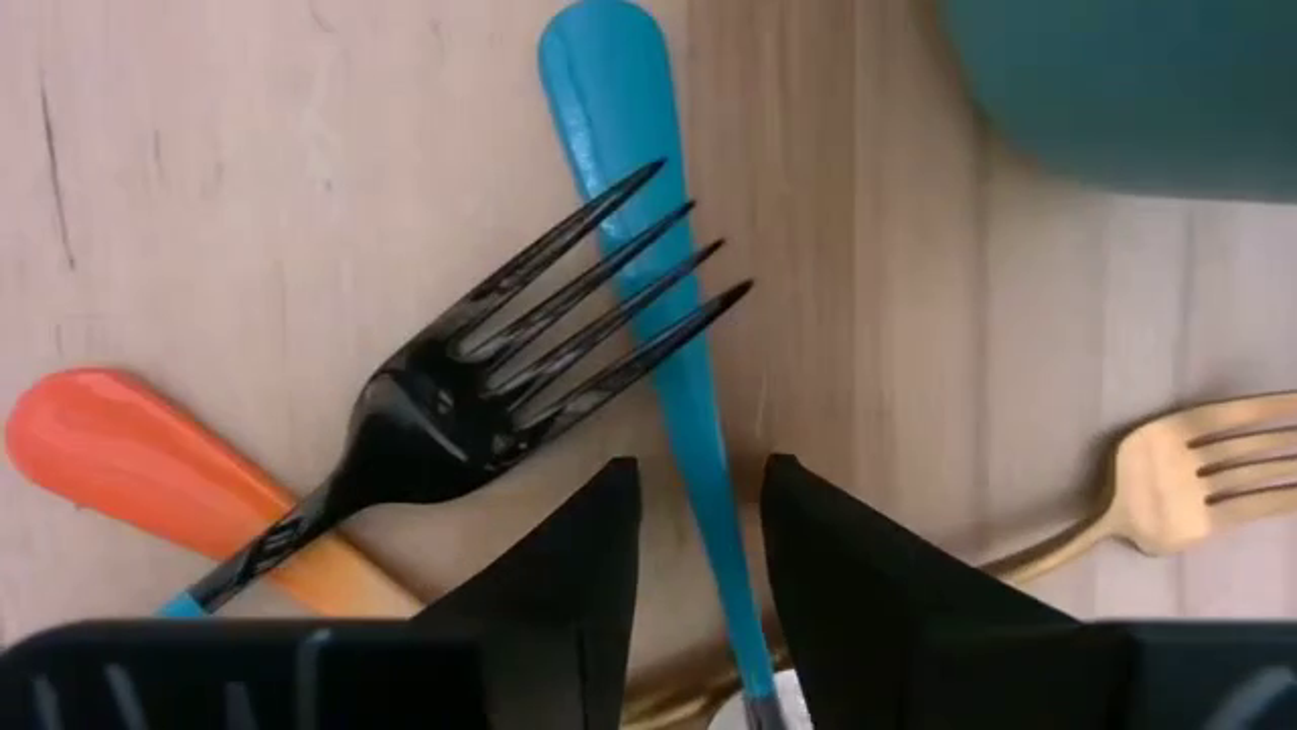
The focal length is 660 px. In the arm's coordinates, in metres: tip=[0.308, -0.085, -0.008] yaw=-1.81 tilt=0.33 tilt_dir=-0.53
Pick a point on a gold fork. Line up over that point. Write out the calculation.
Gold fork: pixel (1196, 477)
Spot straight below the gripper: (707, 481)
Offset right in the image ≈ 0.089 m
Offset up in the image ≈ -0.001 m
Image right, in the arm's axes = (cos(yaw), sin(yaw)) = (cos(-1.81), sin(-1.81)) = (-0.237, -0.972)
Image up, in the arm's axes = (-sin(yaw), cos(yaw)) = (0.972, -0.237)
Move = offset right * image right + offset up * image up = 0.089 * (-0.237, -0.972) + (-0.001) * (0.972, -0.237) = (-0.022, -0.086) m
Target = tip + move = (0.308, -0.085) + (-0.022, -0.086) = (0.286, -0.171) m
Distance to move = sqrt((-0.022)^2 + (-0.086)^2) = 0.089 m
Lined up before the move (within 0.02 m)? 0.089 >= 0.02, so no
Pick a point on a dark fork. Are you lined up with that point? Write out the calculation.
Dark fork: pixel (422, 422)
Spot straight below the gripper: (707, 481)
Offset right in the image ≈ -0.045 m
Offset up in the image ≈ 0.011 m
Image right, in the arm's axes = (cos(yaw), sin(yaw)) = (cos(-1.81), sin(-1.81)) = (-0.237, -0.972)
Image up, in the arm's axes = (-sin(yaw), cos(yaw)) = (0.972, -0.237)
Move = offset right * image right + offset up * image up = -0.045 * (-0.237, -0.972) + 0.011 * (0.972, -0.237) = (0.021, 0.041) m
Target = tip + move = (0.308, -0.085) + (0.021, 0.041) = (0.329, -0.044) m
Distance to move = sqrt(0.021^2 + 0.041^2) = 0.046 m
Lined up (within 0.02 m)? 0.046 >= 0.02, so no
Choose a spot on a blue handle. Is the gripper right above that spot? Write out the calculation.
Blue handle: pixel (710, 505)
Spot straight below the gripper: (707, 481)
Offset right in the image ≈ 0.001 m
Offset up in the image ≈ -0.004 m
Image right, in the arm's axes = (cos(yaw), sin(yaw)) = (cos(-1.81), sin(-1.81)) = (-0.237, -0.972)
Image up, in the arm's axes = (-sin(yaw), cos(yaw)) = (0.972, -0.237)
Move = offset right * image right + offset up * image up = 0.001 * (-0.237, -0.972) + (-0.004) * (0.972, -0.237) = (-0.004, 0.000) m
Target = tip + move = (0.308, -0.085) + (-0.004, 0.000) = (0.304, -0.085) m
Distance to move = sqrt((-0.004)^2 + 0.000^2) = 0.004 m
Lined up (within 0.02 m)? 0.004 < 0.02, so yes
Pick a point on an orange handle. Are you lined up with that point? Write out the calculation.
Orange handle: pixel (122, 477)
Spot straight below the gripper: (707, 481)
Offset right in the image ≈ -0.089 m
Offset up in the image ≈ 0.003 m
Image right, in the arm's axes = (cos(yaw), sin(yaw)) = (cos(-1.81), sin(-1.81)) = (-0.237, -0.972)
Image up, in the arm's axes = (-sin(yaw), cos(yaw)) = (0.972, -0.237)
Move = offset right * image right + offset up * image up = -0.089 * (-0.237, -0.972) + 0.003 * (0.972, -0.237) = (0.024, 0.086) m
Target = tip + move = (0.308, -0.085) + (0.024, 0.086) = (0.332, 0.001) m
Distance to move = sqrt(0.024^2 + 0.086^2) = 0.089 m
Lined up (within 0.02 m)? 0.089 >= 0.02, so no
